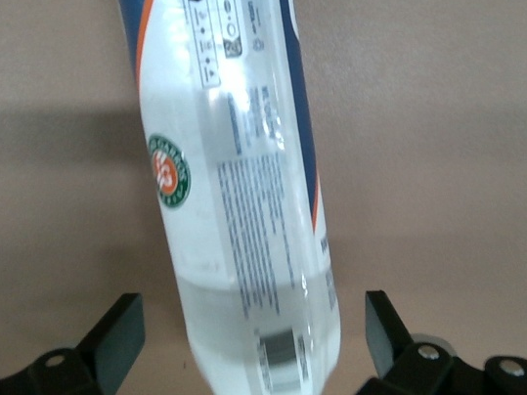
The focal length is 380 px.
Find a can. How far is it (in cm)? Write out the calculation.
Position in the image: (240, 200)
Endpoints: (153, 168), (314, 145)
Size in the image = sqrt((314 - 153)^2 + (168 - 145)^2) = 163 px
True size ≈ 6.2 cm
Depth = focal length * true size / size in the image = 380 * 6.2 / 163 = 14.5 cm
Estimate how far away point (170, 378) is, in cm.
22.9
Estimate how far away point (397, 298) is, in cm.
23.4
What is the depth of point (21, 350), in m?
0.218
